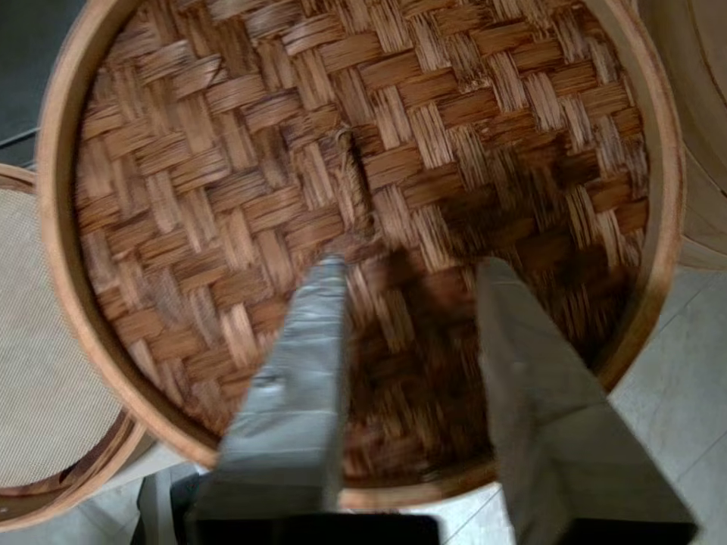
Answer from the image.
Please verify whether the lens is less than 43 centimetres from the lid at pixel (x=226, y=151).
Yes.
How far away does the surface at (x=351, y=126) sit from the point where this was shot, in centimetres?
Around 20.3 centimetres.
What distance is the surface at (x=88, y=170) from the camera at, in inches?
Around 8.5 inches.
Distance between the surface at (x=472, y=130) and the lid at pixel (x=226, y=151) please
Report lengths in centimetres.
Around 10.3 centimetres.
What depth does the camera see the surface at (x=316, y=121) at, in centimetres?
Around 20.3 centimetres.
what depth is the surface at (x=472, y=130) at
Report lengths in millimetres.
Around 203 millimetres.
